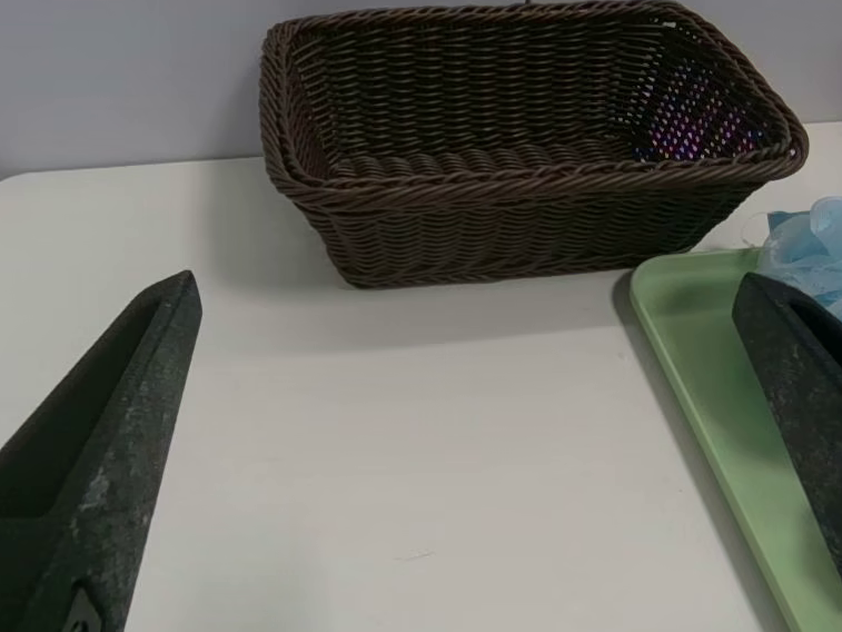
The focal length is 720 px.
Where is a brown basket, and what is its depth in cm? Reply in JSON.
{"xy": [505, 140], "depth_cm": 54.6}
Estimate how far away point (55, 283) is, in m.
0.457
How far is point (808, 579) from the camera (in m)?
0.311
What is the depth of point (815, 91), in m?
0.569
